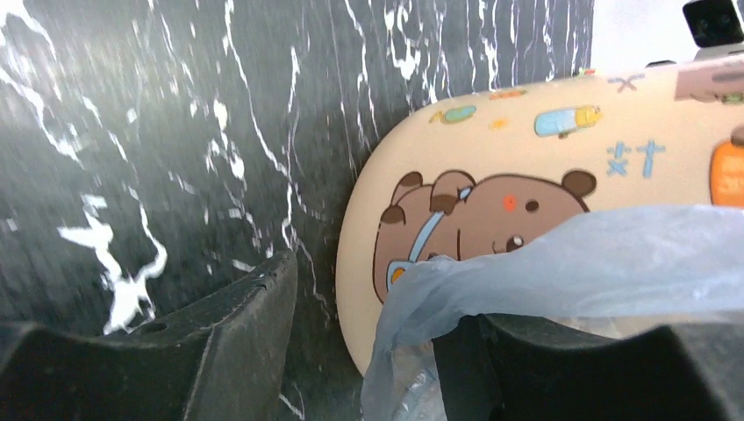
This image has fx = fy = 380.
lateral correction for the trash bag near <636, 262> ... right
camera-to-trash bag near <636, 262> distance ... 9.7 cm
